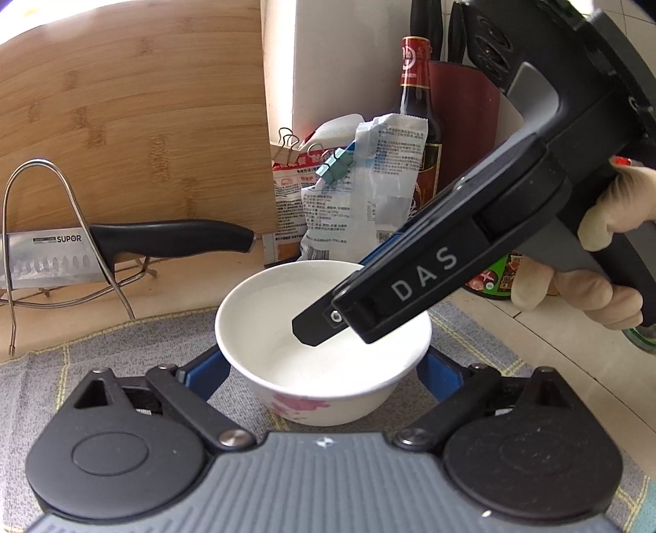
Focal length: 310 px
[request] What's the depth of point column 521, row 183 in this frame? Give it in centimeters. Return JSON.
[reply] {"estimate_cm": 6.2}
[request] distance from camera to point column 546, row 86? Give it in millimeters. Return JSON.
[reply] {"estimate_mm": 71}
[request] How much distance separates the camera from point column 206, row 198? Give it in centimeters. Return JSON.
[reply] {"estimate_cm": 23.1}
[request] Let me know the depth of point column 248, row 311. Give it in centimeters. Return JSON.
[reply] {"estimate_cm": 17.3}
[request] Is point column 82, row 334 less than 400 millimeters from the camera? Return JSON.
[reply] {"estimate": true}
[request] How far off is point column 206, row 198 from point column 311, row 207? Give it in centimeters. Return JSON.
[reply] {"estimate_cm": 9.6}
